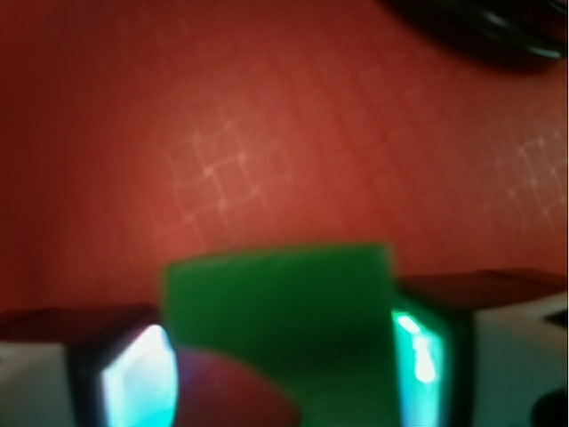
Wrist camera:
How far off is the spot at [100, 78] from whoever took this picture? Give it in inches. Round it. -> 3 inches
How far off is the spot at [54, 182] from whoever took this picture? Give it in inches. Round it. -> 3 inches
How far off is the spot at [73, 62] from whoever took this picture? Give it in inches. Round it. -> 3 inches
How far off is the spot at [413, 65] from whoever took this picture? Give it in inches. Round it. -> 3 inches
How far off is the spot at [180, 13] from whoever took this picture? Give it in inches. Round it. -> 3 inches
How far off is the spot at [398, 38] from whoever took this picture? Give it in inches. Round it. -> 3 inches
